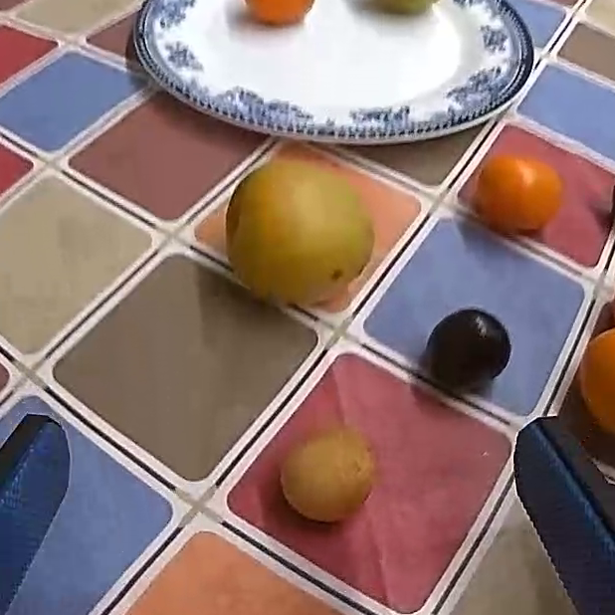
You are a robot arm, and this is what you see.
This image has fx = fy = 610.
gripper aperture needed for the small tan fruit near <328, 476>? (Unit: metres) ~0.027 meters
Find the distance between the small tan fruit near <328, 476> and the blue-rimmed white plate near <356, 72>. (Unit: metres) ~0.210 meters
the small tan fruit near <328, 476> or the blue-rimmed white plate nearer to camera the small tan fruit
